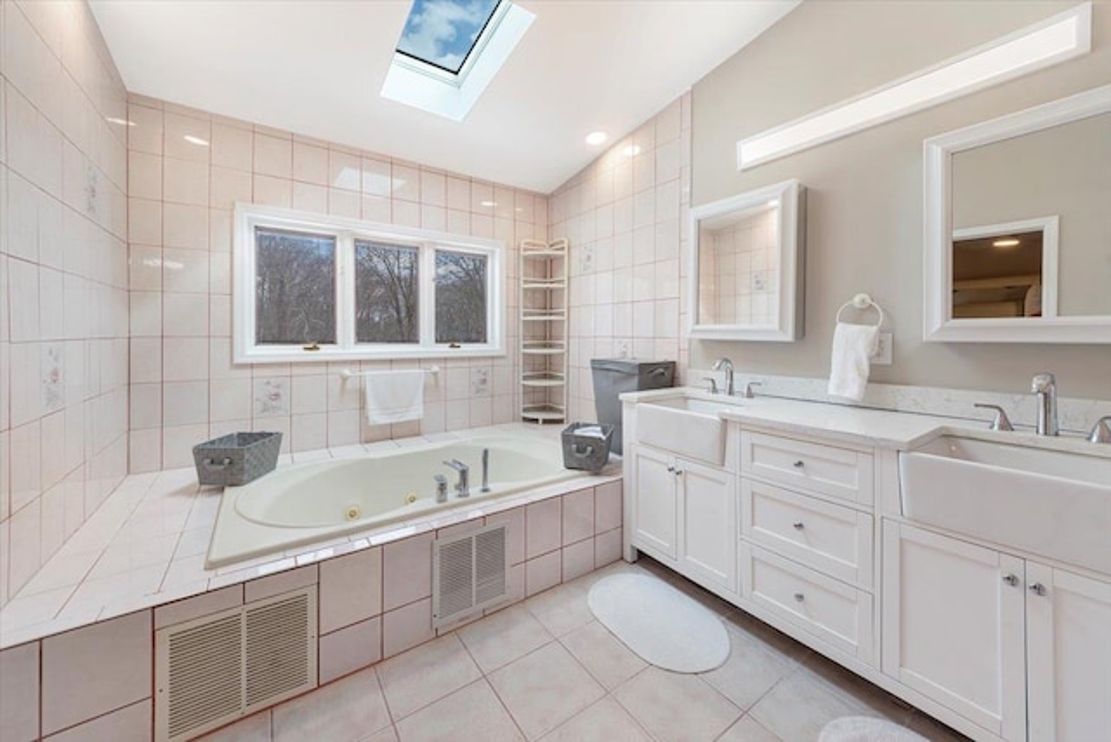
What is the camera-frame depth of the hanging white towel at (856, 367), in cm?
170.1
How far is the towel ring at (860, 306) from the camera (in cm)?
174.9
